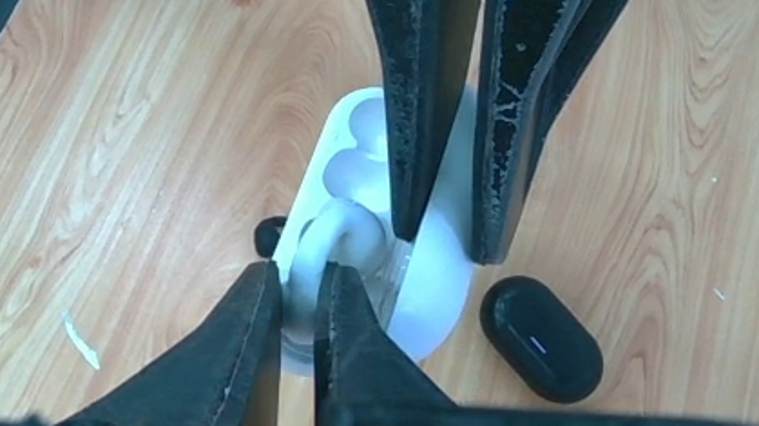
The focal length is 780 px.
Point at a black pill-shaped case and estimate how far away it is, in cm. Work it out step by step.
Position in the image: (542, 338)
Edges: (493, 287), (590, 395)
Apparent size = √((590 - 493)² + (395 - 287)²) = 145 px
Real size ≈ 6.7 cm
Distance = focal length × real size / apparent size = 780 × 6.7 / 145 = 36.0 cm
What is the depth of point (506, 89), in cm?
12.3
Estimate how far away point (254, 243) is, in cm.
39.7
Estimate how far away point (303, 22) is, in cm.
44.2
